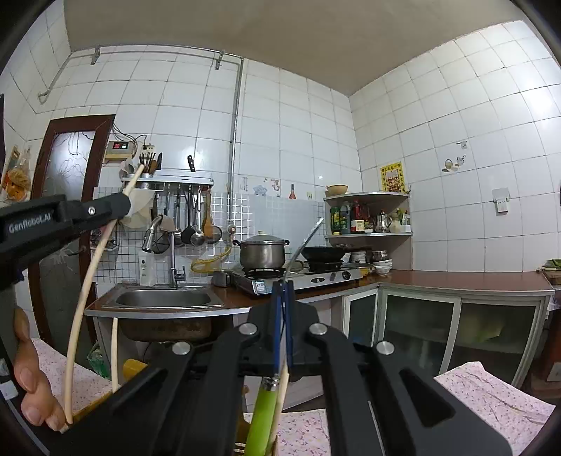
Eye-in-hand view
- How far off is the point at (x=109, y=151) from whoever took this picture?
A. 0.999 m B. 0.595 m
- A
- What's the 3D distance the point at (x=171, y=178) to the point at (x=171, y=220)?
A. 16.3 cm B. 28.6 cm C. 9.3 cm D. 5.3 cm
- B
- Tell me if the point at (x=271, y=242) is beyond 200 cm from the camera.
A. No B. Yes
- A
